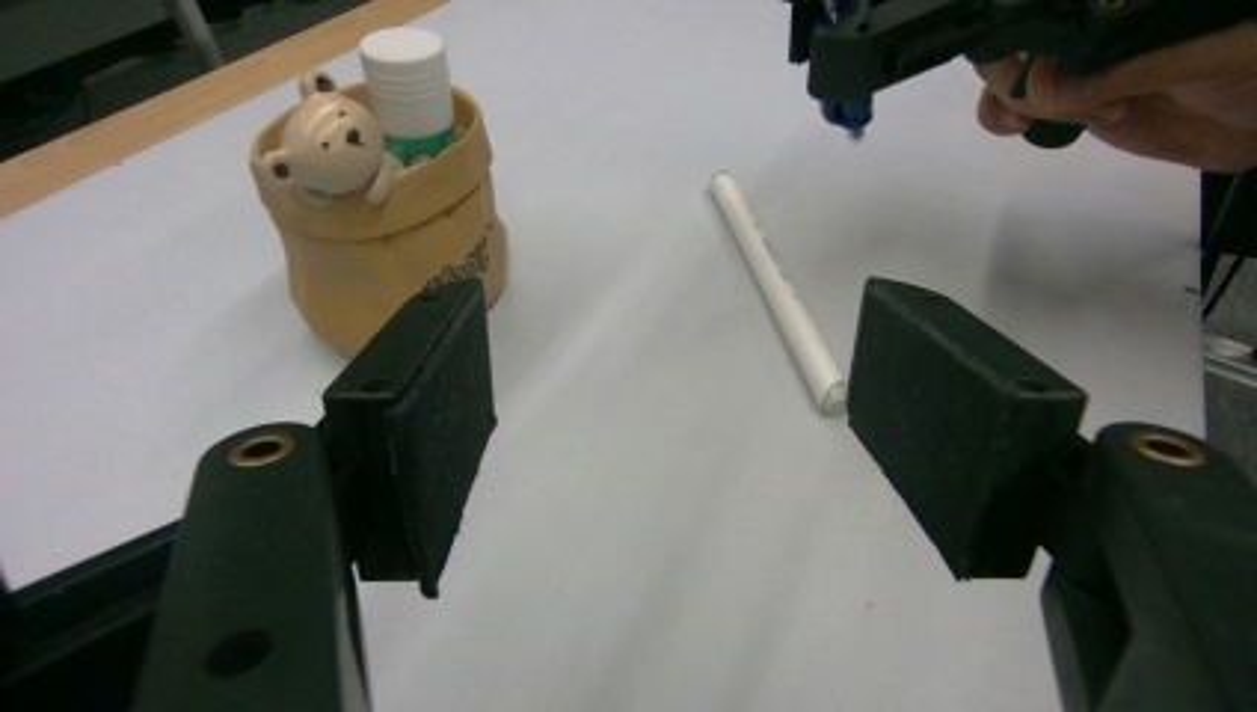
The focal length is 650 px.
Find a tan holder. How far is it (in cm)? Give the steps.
Pixel: (372, 253)
Endpoints: (285, 245), (490, 178)
Size in the image = sqrt((490 - 285)**2 + (245 - 178)**2) = 216 px
True size ~ 7.4 cm
Depth = focal length * true size / size in the image = 650 * 7.4 / 216 = 22.3 cm
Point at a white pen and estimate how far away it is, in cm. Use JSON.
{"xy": [825, 384], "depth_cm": 23.2}
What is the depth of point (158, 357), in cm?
25.3
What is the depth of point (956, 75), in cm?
41.3
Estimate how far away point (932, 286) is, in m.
0.282
